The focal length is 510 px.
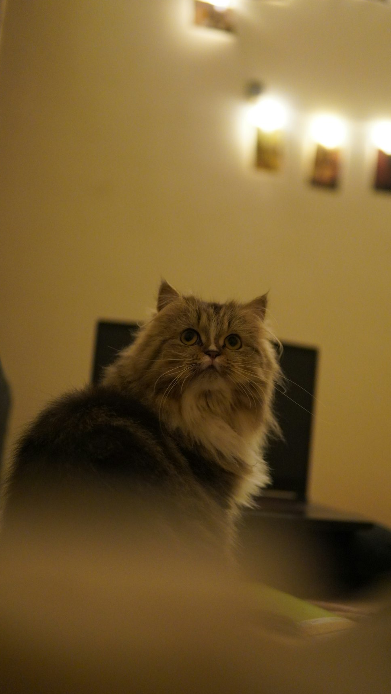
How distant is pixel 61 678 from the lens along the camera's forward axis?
0.52 m

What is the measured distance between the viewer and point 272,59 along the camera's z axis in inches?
121

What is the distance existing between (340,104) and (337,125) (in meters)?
0.14

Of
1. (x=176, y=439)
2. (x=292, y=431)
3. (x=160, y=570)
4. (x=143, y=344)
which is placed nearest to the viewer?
(x=160, y=570)

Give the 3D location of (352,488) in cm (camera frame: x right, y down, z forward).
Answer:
(96, 86, 309)

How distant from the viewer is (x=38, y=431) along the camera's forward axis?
896mm

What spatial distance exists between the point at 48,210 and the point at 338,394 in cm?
201

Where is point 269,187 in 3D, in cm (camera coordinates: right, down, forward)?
(46, -98, 308)

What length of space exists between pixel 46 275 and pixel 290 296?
1.43 meters

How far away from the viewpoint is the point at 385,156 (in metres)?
3.25

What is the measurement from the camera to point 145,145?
290 cm

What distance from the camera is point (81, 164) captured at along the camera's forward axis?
2.83 m

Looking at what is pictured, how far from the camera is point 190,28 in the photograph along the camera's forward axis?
297 cm

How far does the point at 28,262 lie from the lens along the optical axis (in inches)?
108

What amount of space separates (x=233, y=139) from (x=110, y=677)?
2.99m

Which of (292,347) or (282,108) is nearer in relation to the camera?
(292,347)

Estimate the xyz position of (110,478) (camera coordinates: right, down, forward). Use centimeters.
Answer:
(-13, 20, 76)

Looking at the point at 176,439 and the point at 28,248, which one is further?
the point at 28,248

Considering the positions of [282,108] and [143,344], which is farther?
[282,108]

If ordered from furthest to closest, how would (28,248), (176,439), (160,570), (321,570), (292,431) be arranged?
(28,248) > (292,431) > (321,570) > (176,439) > (160,570)

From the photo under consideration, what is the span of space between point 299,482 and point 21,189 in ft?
6.91

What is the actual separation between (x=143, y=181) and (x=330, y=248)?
4.00 feet

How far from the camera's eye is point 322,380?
3078 mm
